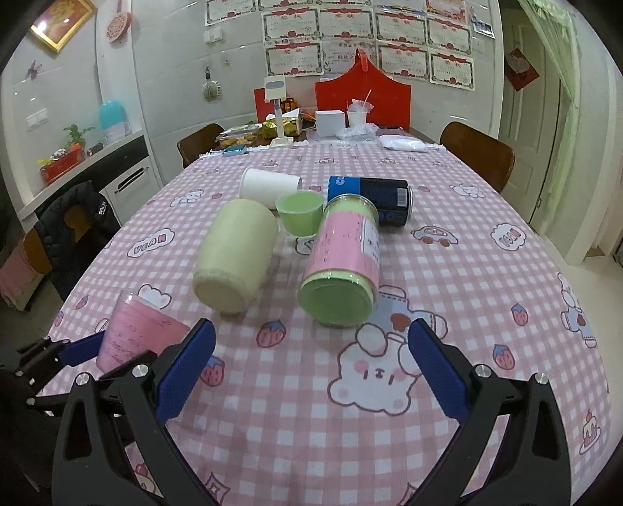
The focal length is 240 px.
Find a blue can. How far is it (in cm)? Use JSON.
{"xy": [390, 195], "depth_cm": 28.9}
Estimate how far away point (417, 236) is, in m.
0.310
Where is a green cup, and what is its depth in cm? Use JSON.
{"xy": [299, 209], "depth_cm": 29.9}
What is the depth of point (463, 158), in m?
0.698
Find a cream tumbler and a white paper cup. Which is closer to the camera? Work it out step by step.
Cream tumbler: pixel (236, 248), depth ≈ 21.1 cm
White paper cup: pixel (263, 187), depth ≈ 34.7 cm
Depths: 21.1 < 34.7
Answer: cream tumbler
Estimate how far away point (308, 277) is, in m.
0.190
